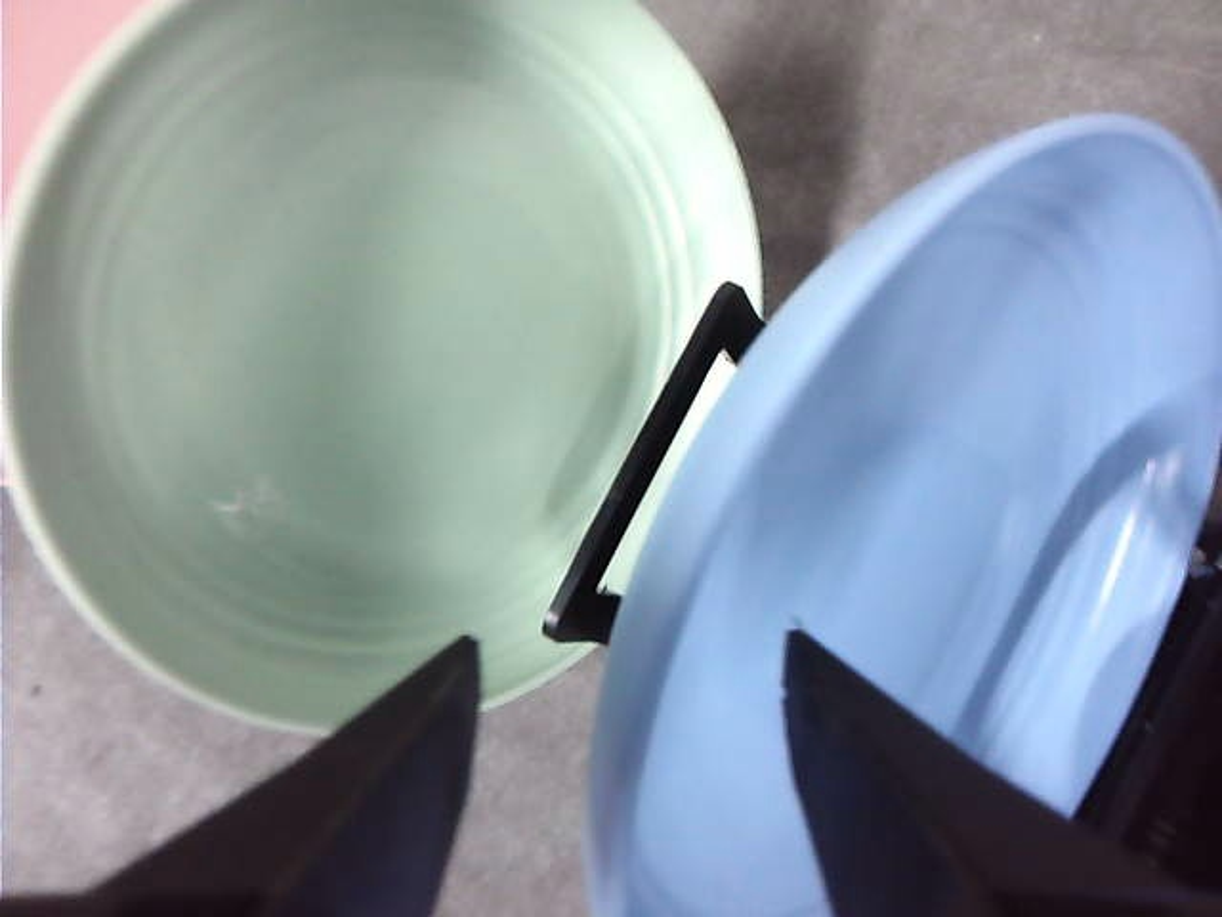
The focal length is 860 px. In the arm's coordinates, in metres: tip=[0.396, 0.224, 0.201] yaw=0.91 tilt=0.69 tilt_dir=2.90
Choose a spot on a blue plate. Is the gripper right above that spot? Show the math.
Blue plate: at (955, 535)
Spot straight below the gripper: (633, 662)
Offset right in the image ≈ 0.049 m
Offset up in the image ≈ 0.030 m
Image right, in the arm's axes = (cos(yaw), sin(yaw)) = (cos(0.91), sin(0.91)) = (0.614, 0.790)
Image up, in the arm's axes = (-sin(yaw), cos(yaw)) = (-0.790, 0.614)
Move = offset right * image right + offset up * image up = 0.049 * (0.614, 0.790) + 0.030 * (-0.790, 0.614) = (0.006, 0.057) m
New position = tip + move = (0.396, 0.224) + (0.006, 0.057) = (0.402, 0.281) m
Length of the move = sqrt(0.006^2 + 0.057^2) = 0.057 m
Lined up (within 0.02 m)? 0.057 >= 0.02, so no
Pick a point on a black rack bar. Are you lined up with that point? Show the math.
Black rack bar: at (642, 469)
Spot straight below the gripper: (633, 662)
Offset right in the image ≈ -0.026 m
Offset up in the image ≈ 0.050 m
Image right, in the arm's axes = (cos(yaw), sin(yaw)) = (cos(0.91), sin(0.91)) = (0.614, 0.790)
Image up, in the arm's axes = (-sin(yaw), cos(yaw)) = (-0.790, 0.614)
Move = offset right * image right + offset up * image up = -0.026 * (0.614, 0.790) + 0.050 * (-0.790, 0.614) = (-0.055, 0.010) m
New position = tip + move = (0.396, 0.224) + (-0.055, 0.010) = (0.341, 0.234) m
Length of the move = sqrt((-0.055)^2 + 0.010^2) = 0.056 m
Lined up (within 0.02 m)? 0.056 >= 0.02, so no
